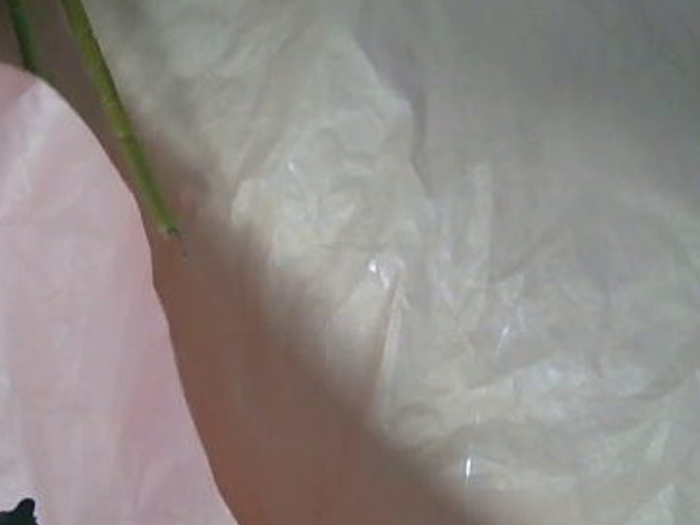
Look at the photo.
i need the depth for pixel 660,95
Options: 44.9cm | 31.4cm | 22.0cm | 15.4cm
Answer:
22.0cm
i need the depth for pixel 583,6
Options: 101.7cm | 22.3cm | 47.6cm
Answer:
22.3cm
i need the depth for pixel 294,435
Options: 12.7cm | 25.4cm | 17.9cm | 35.9cm
Answer:
25.4cm
i need the depth for pixel 321,514
Options: 12.2cm | 25.4cm | 5.9cm
Answer:
25.4cm
i need the depth for pixel 326,518
Options: 7.6cm | 13.9cm | 25.4cm | 46.6cm
Answer:
25.4cm
i need the depth for pixel 193,166
Options: 60.0cm | 25.6cm | 39.2cm | 91.9cm
Answer:
25.6cm
Find the distance between pixel 195,298 and the camera.
Options: 49.8cm | 25.8cm
Answer:
25.8cm
